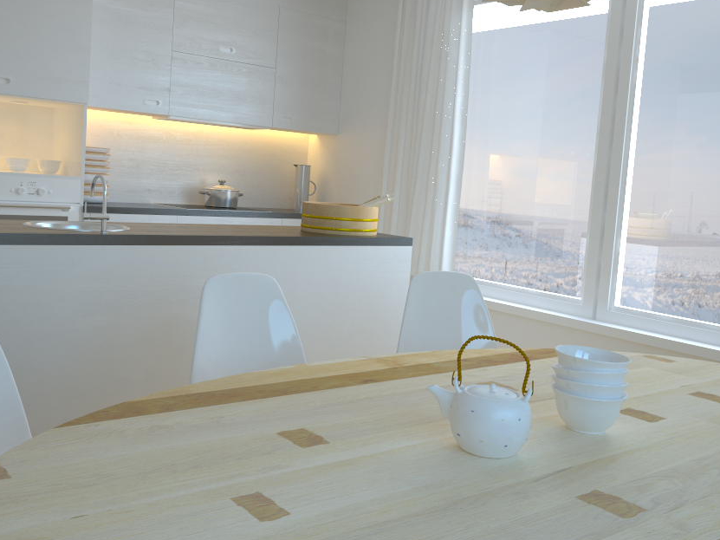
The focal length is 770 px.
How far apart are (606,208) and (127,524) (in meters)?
3.57

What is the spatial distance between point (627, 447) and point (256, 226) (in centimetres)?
252

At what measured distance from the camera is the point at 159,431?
4.59 feet

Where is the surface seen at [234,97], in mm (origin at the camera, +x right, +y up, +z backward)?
(-868, 1190, -5238)

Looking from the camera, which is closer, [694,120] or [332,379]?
[332,379]

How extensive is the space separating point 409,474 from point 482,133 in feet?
12.5

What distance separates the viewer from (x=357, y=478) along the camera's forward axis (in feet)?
4.11

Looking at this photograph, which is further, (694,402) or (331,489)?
(694,402)

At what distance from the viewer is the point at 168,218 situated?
4839mm

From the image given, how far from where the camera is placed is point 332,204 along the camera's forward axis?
12.9 feet

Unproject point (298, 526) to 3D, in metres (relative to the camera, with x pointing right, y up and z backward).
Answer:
(-0.08, -0.35, -1.06)

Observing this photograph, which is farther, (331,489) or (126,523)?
(331,489)

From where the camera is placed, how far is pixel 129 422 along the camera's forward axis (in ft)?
4.70

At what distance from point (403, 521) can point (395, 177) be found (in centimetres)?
421

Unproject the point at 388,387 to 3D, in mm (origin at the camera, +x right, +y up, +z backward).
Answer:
(67, -275, -1820)

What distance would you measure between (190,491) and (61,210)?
12.0 feet

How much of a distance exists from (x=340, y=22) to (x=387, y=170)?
50.4 inches

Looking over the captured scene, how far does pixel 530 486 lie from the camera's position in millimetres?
1273

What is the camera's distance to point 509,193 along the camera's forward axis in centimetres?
469

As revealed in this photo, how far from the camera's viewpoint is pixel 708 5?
146 inches

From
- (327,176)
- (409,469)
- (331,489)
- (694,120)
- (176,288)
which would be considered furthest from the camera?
(327,176)

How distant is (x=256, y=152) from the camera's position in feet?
19.2

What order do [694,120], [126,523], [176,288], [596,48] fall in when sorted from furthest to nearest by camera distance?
1. [596,48]
2. [694,120]
3. [176,288]
4. [126,523]
